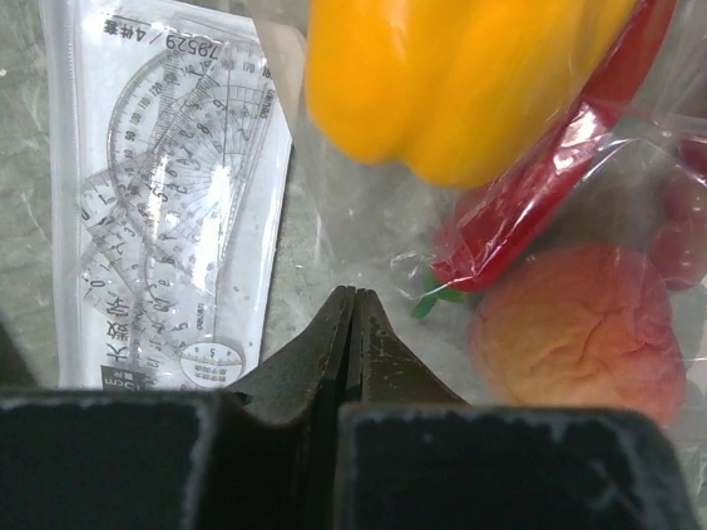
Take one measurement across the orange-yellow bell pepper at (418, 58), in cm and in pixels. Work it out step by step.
Real size ≈ 6.5 cm
Edges: (307, 58), (602, 58)
Size in pixels = 602 - 307 = 295 px
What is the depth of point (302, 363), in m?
0.089
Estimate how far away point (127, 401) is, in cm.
3.4
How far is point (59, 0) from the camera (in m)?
0.164
